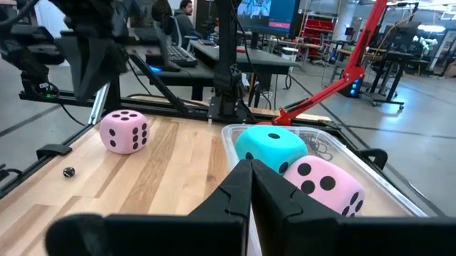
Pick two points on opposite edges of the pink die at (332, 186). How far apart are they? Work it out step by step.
Actual size ≈ 9.3 cm
Opposite edges: (293, 163), (362, 204)
Apparent size = √((362 - 293)² + (204 - 163)²) = 80 px
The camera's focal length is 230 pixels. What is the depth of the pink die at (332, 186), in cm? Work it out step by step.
Distance = focal length · actual size / apparent size = 230 · 9.3 / 80 = 26.7 cm
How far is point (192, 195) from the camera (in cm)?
43.3
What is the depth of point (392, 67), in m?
4.078
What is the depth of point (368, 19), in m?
0.542
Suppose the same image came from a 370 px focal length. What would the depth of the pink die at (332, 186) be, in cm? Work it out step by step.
Distance = focal length · actual size / apparent size = 370 · 9.3 / 80 = 43.0 cm
